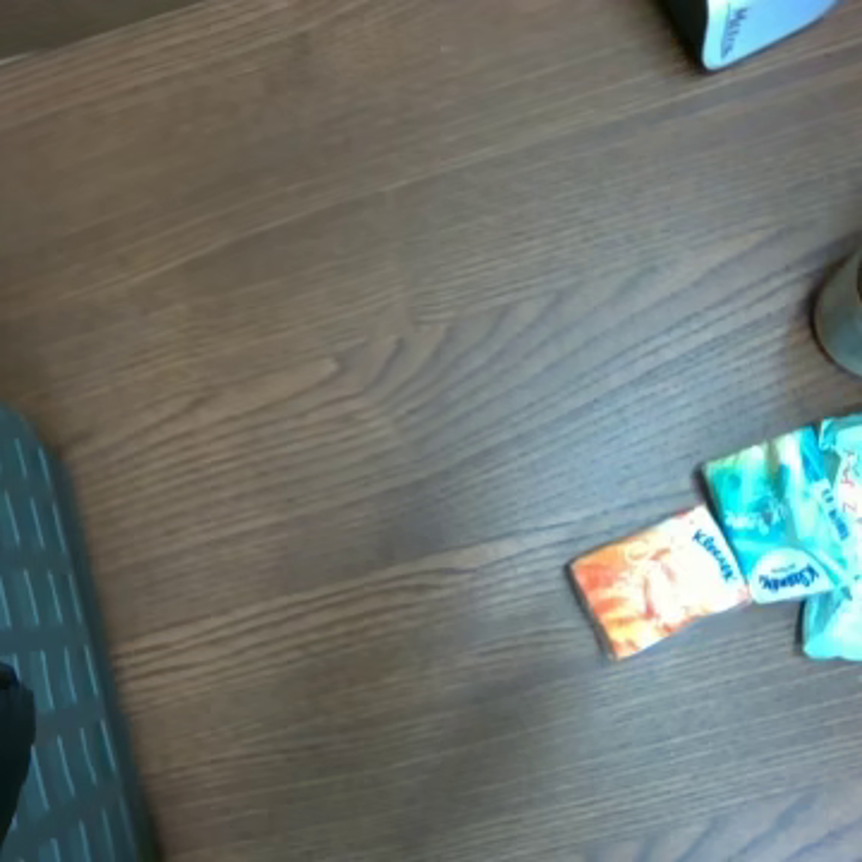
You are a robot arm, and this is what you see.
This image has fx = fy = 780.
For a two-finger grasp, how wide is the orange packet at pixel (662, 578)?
Somewhere near 4.8 centimetres.
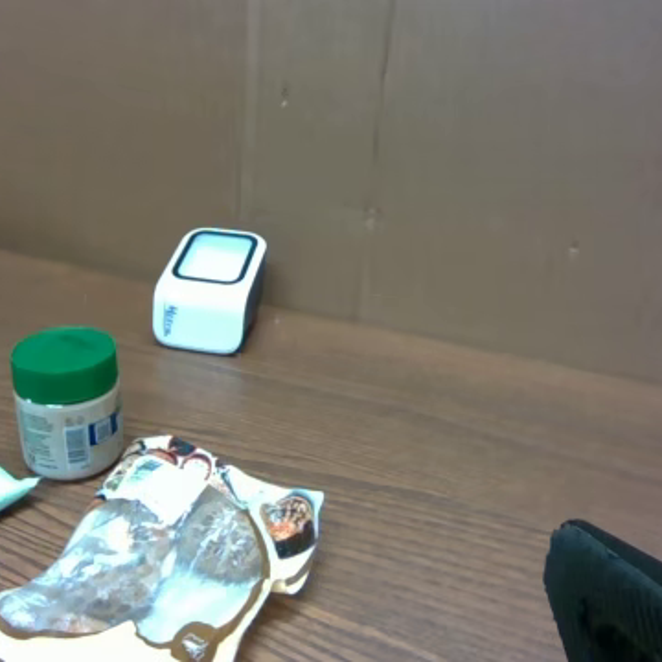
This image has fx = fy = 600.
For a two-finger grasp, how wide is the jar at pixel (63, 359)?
Somewhere near 6.1 centimetres.
